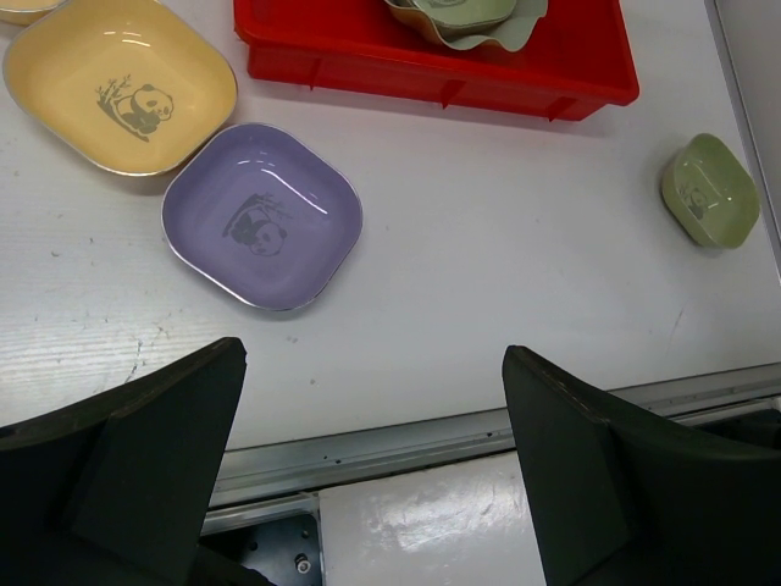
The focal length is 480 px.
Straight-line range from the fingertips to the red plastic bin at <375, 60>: 349 millimetres.
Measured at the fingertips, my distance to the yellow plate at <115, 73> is 391 millimetres.
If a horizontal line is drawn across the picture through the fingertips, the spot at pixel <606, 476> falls below it.
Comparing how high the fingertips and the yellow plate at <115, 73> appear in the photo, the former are lower.
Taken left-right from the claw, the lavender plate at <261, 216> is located 109 millimetres to the left.
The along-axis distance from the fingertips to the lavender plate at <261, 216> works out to 239 millimetres.
